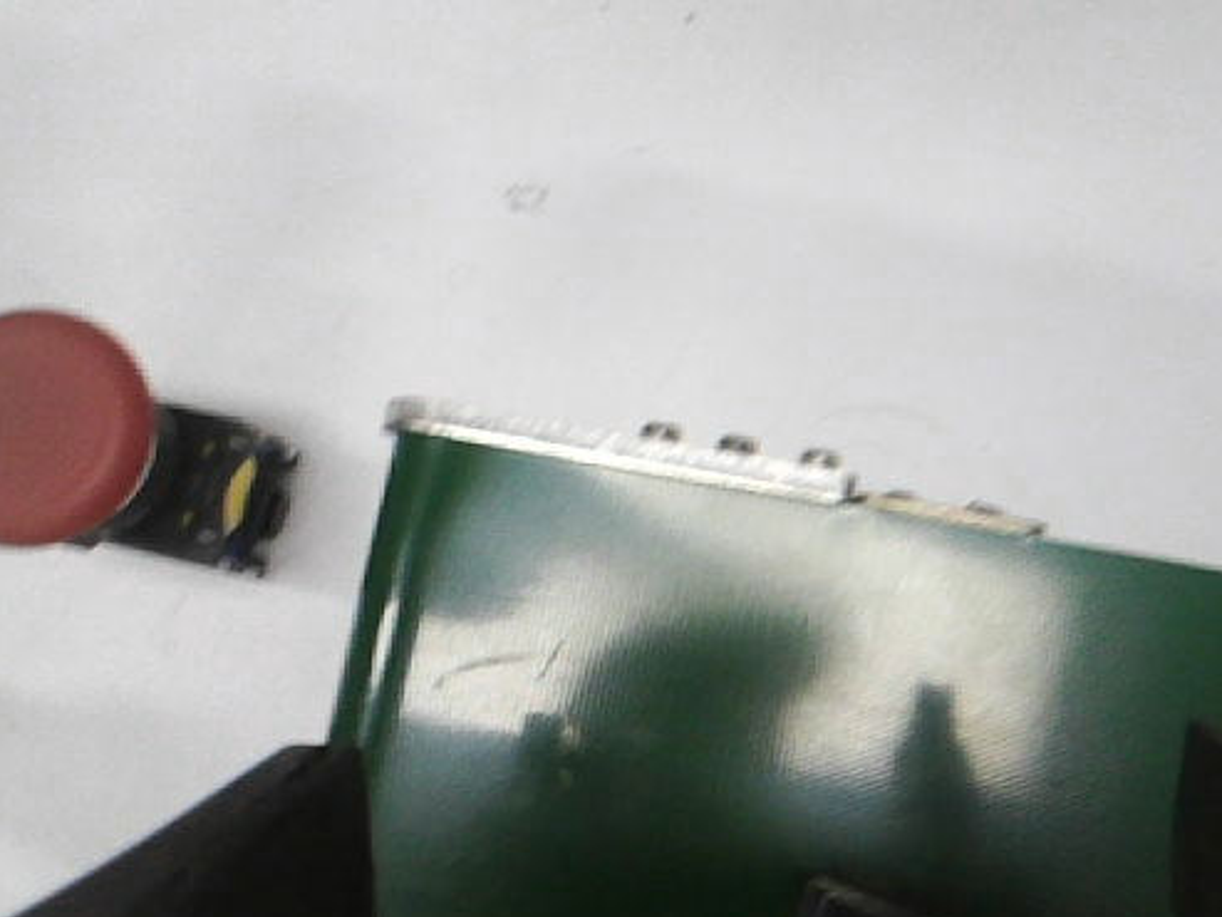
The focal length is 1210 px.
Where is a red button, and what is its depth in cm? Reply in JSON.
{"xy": [65, 415], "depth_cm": 19.5}
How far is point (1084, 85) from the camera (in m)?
0.288
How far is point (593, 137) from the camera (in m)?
0.282
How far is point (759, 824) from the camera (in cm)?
19.8
